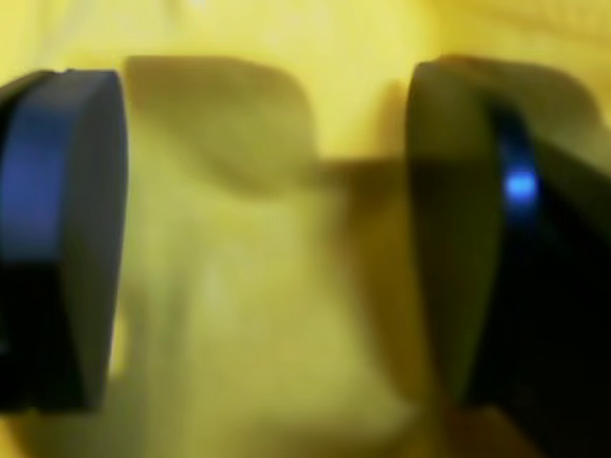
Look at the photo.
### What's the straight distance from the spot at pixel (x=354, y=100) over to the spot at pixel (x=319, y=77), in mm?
8

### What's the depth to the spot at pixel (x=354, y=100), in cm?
14.3

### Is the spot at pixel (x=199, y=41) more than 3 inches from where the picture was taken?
Yes

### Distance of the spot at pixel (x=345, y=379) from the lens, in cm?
14.4

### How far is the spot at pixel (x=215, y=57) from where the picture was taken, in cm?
14.8

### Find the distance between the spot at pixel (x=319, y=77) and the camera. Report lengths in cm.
14.4

